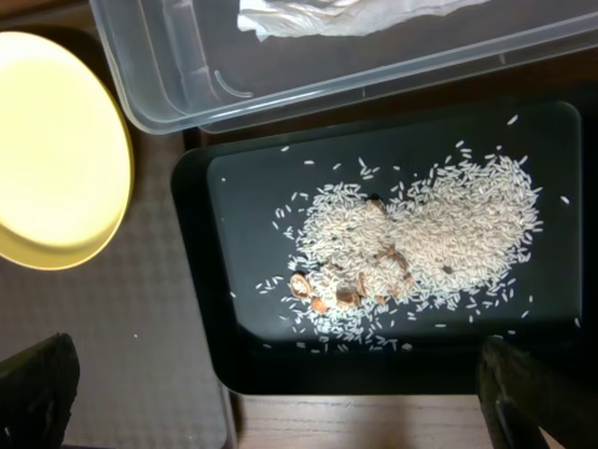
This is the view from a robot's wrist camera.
Prompt: Quick one: lateral offset from the jaws to the white napkin located at <282, 24>?
Response: 0.5 cm to the right.

Prompt: What offset, measured in the gripper's frame, separates the fingertips from the black tray located at <578, 129>?
Response: 18.7 cm to the right / 2.1 cm up / 17.7 cm forward.

Prompt: Left or right: which way must the jaws travel to line up with the plate located at <30, 136>?
Response: Left.

Prompt: What forward advance puts the fingertips level with the plate located at <30, 136>?
Response: Approx. 25.8 cm.

Prompt: if the hand moves 32 cm straight ahead, does it still fall short of the white napkin located at <282, 24>
Response: No.

